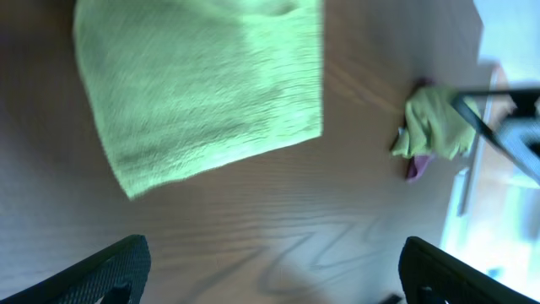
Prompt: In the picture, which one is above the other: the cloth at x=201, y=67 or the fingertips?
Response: the cloth at x=201, y=67

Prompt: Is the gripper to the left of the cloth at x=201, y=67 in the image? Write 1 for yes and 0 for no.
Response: 0

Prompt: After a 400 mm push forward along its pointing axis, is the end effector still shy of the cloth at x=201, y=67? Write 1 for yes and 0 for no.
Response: 0

